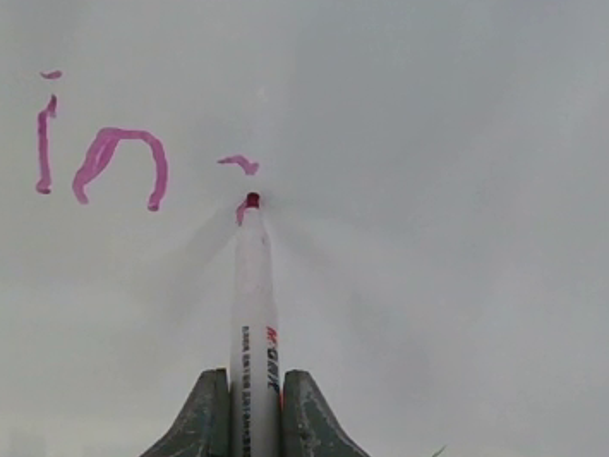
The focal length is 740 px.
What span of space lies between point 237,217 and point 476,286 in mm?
70

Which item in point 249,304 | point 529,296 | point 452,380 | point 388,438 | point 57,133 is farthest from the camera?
point 388,438

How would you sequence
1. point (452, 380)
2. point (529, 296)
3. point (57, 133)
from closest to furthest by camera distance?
point (57, 133), point (529, 296), point (452, 380)

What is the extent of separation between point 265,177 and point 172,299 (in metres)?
0.053

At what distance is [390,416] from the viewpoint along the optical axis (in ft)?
0.837

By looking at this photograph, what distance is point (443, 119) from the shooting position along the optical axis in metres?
0.171

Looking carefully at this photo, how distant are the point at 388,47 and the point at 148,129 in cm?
5.7

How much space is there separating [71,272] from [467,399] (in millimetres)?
135

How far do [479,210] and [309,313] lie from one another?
0.059 m

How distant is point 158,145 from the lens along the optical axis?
0.176 meters

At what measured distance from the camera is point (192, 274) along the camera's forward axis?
20.6 cm

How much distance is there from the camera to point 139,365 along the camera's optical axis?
23.5 cm

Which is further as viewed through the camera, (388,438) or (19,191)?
(388,438)

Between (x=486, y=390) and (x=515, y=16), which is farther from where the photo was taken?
(x=486, y=390)

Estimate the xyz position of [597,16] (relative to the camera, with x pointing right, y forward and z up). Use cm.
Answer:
(5.9, 15.4, 4.2)

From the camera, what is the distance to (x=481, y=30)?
0.156 m

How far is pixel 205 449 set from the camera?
9.3cm

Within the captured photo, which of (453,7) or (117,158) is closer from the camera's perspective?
(453,7)

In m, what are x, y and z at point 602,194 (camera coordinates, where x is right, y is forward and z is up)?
(0.073, 0.186, 0.008)

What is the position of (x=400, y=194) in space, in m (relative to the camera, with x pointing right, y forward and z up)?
(0.024, 0.186, 0.008)

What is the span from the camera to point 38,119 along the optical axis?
17.1 centimetres

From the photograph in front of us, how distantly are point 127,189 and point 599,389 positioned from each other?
164 mm

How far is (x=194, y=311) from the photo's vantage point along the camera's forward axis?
0.217 meters
